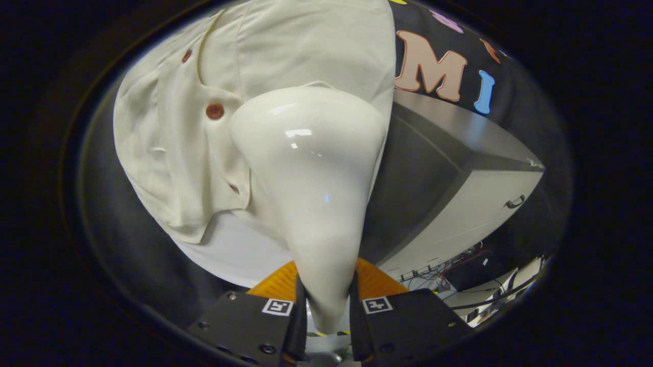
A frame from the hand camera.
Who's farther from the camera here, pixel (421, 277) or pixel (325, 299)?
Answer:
Pixel (421, 277)
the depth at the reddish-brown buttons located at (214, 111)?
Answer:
8.6 cm
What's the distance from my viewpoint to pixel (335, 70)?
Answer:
8.2 cm
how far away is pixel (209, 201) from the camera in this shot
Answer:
13.7 cm
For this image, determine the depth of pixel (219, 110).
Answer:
8.7 cm
